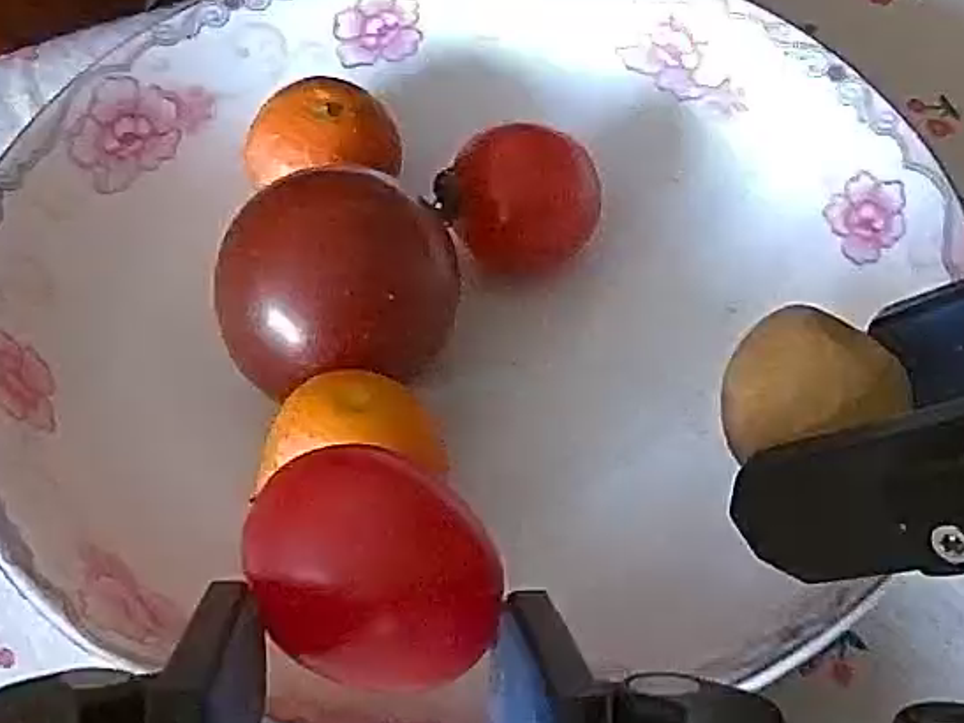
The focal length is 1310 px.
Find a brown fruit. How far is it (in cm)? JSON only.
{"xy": [335, 270], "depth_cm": 21.1}
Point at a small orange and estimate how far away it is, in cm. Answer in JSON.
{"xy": [316, 119], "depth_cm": 24.9}
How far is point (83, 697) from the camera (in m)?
0.108
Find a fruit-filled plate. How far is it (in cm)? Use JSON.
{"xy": [101, 429], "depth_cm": 22.8}
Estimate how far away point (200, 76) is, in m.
0.272
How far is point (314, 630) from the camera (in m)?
0.149
